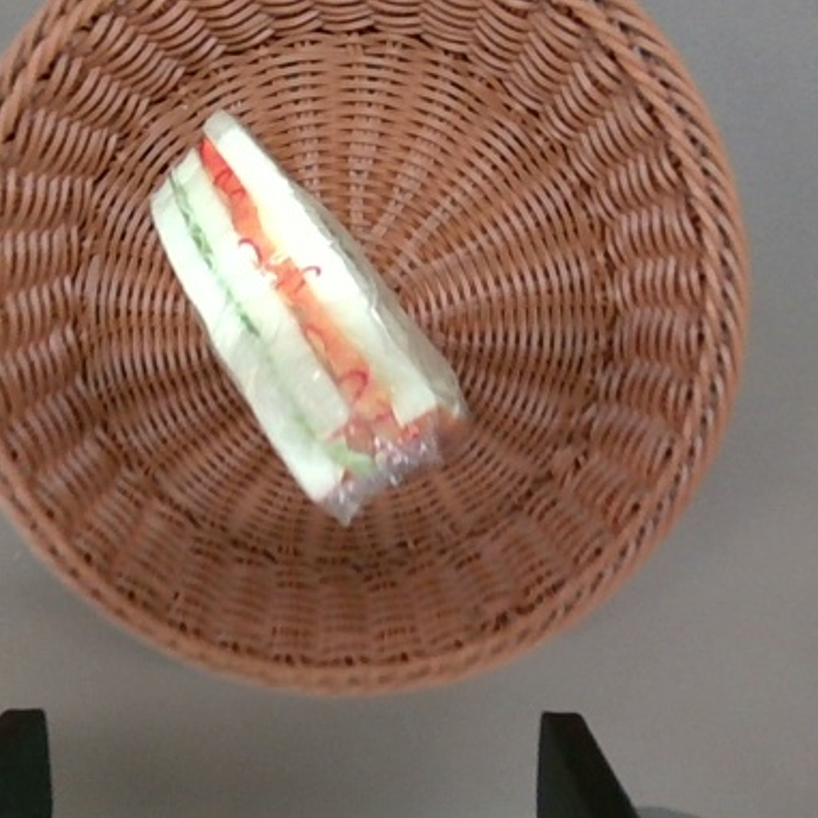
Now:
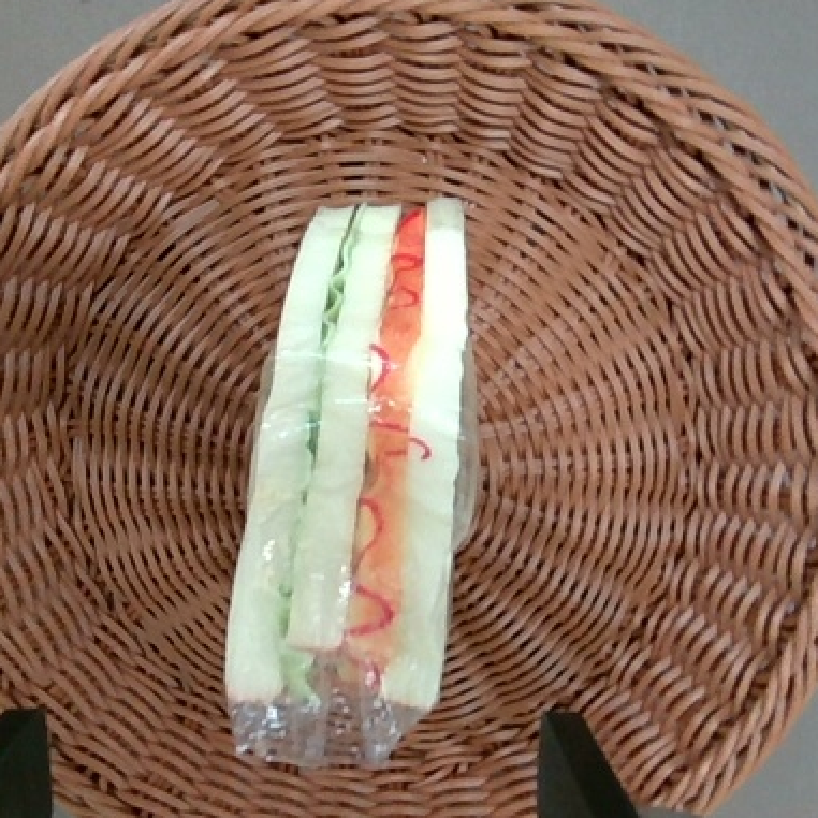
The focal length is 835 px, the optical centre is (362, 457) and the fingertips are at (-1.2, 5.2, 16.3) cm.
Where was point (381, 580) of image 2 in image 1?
[345, 360]
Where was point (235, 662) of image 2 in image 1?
[301, 478]
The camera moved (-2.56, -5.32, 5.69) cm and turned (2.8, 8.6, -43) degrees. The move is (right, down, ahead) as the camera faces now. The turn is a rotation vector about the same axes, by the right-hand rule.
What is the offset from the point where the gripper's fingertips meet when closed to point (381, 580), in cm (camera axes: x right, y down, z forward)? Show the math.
Match in image 1: (345, 360)
Lens distortion: small
Without the rotation = (345, 360) rotated by (-2.8, -8.6, 43) degrees = (287, 366)
Disparity in y = 366 − 580 = -214 px
Pixels from centre = 366 − 457 = -91 px
Depth = (focal length × move down − pixels from centre × move ahead) ÷ disparity = (835 × (-5.32) − (-91) × 5.69) ÷ (-214) = (-4442.2 − (-517.79)) ÷ (-214) = -3924.41 ÷ (-214) = 18.3 cm
Right of the camera = (x − centre x) × depth ÷ focal length = (381 − 362) × 18.3 ÷ 835 = 0.4 cm
Down from the camera = (y − centre y) × depth ÷ focal length = (580 − 457) × 18.3 ÷ 835 = 2.7 cm
Offset = (right, down, depth) − fingertips = (0.4, 2.7, 18.3) − (-1.2, 5.2, 16.3) = (1.6, -2.5, 2.0) cm
Between the fingers? no
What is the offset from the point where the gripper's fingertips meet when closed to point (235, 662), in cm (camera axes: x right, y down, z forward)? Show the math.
Match in image 1: (301, 478)
Lens distortion: small
Without the rotation = (301, 478) rotated by (-2.8, -8.6, 43) degrees = (171, 422)
Disparity in y = 422 − 662 = -240 px
Pixels from centre = 422 − 457 = -35 px
Depth = (focal length × move down − pixels from centre × move ahead) ÷ disparity = (835 × (-5.32) − (-35) × 5.69) ÷ (-240) = (-4442.2 − (-199.15)) ÷ (-240) = -4243.05 ÷ (-240) = 17.7 cm
Right of the camera = (x − centre x) × depth ÷ focal length = (235 − 362) × 17.7 ÷ 835 = -2.7 cm
Down from the camera = (y − centre y) × depth ÷ focal length = (662 − 457) × 17.7 ÷ 835 = 4.3 cm
Offset = (right, down, depth) − fingertips = (-2.7, 4.3, 17.7) − (-1.2, 5.2, 16.3) = (-1.5, -0.9, 1.4) cm
Between the fingers? maybe
